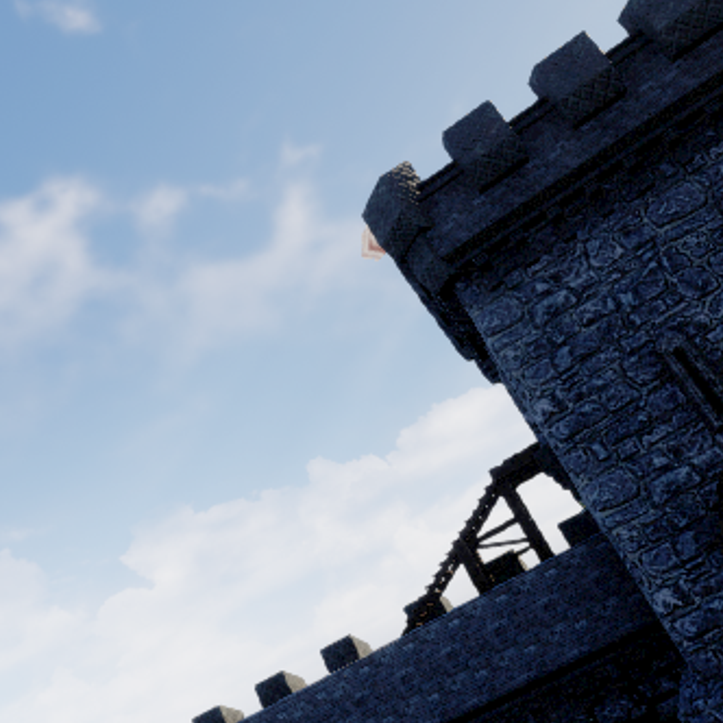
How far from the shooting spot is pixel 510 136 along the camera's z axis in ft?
58.2

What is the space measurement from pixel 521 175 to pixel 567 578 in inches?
410

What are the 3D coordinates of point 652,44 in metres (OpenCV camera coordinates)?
(6.78, -7.29, 17.73)

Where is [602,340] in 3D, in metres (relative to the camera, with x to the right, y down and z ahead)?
(5.57, -0.38, 16.66)

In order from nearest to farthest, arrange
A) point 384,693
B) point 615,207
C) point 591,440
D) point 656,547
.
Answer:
point 656,547 < point 591,440 < point 615,207 < point 384,693

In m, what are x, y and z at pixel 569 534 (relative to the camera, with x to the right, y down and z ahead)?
(6.77, 5.74, 22.54)

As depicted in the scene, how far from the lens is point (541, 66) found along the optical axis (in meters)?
18.0

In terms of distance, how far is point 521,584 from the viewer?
18.6m

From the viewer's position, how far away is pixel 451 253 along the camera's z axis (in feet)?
58.9

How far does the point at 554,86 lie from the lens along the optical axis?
58.1ft

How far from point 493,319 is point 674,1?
8042mm

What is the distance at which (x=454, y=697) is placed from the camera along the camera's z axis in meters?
18.3

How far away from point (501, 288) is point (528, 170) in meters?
2.88

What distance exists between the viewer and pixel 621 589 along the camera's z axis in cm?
1778

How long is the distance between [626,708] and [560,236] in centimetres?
1213

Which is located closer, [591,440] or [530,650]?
[591,440]

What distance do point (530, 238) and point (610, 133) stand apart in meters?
2.89

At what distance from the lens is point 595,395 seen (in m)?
16.4

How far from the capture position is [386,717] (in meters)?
18.7

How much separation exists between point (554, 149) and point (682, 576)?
1037 centimetres

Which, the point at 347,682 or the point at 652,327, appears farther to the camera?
the point at 347,682

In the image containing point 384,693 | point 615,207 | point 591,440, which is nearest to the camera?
point 591,440
